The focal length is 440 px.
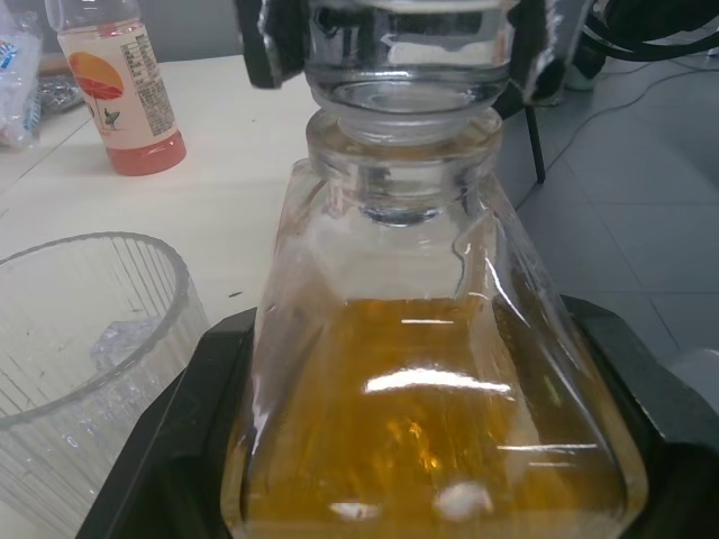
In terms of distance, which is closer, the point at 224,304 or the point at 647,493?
the point at 647,493

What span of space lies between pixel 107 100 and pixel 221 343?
34.0 centimetres

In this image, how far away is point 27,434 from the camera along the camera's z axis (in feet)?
0.310

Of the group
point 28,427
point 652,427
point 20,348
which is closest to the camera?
point 652,427

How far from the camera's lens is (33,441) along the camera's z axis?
0.316 feet

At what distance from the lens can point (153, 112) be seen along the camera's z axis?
0.352 m

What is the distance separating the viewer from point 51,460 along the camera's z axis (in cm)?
10.1

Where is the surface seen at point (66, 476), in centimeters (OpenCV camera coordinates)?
(-7.1, 5.0, 10.6)

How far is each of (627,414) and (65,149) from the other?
0.494 m

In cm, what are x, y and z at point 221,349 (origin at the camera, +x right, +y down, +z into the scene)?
(-2.3, 1.3, 7.3)

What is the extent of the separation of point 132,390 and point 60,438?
1.8 cm

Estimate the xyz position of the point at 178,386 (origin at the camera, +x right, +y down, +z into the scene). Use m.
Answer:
(-0.027, 0.017, 0.066)

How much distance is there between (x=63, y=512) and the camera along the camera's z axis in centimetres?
11.5

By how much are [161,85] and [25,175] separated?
147mm

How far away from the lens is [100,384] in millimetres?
93

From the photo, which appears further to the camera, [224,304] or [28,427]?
[224,304]

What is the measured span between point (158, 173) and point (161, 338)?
313mm

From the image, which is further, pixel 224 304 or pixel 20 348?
pixel 224 304

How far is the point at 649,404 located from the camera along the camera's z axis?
59mm

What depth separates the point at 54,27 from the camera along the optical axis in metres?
0.315

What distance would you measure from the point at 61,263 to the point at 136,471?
107 millimetres

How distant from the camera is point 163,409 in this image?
2.47 inches

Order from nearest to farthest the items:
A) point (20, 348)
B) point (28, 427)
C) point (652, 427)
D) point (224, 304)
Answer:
point (652, 427)
point (28, 427)
point (20, 348)
point (224, 304)
